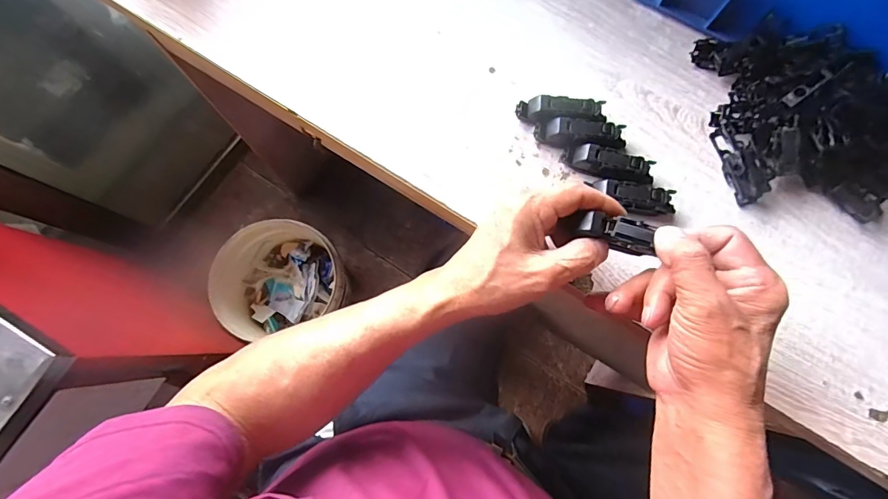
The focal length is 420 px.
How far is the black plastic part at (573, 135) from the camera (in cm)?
36.8
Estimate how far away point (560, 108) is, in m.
0.36
